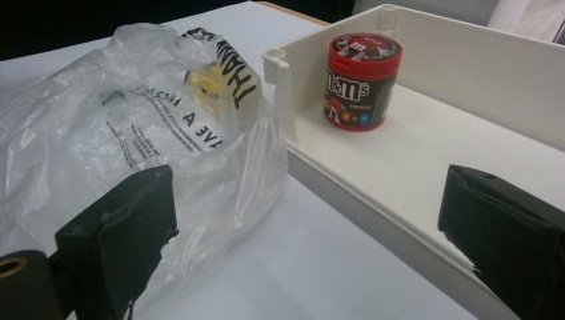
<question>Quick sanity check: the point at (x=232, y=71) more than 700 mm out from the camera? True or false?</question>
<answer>false</answer>
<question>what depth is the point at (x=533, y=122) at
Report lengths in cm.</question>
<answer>Approximately 27.1 cm.</answer>
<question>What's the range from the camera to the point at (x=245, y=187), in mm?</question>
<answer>Looks like 189 mm.</answer>
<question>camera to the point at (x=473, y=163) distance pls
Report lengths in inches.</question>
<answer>About 10.1 in from the camera.</answer>
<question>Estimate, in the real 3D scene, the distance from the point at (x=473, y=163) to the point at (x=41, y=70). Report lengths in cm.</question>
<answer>Close to 53.3 cm.</answer>
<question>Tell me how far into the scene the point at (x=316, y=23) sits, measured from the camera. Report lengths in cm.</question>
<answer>Around 53.8 cm.</answer>
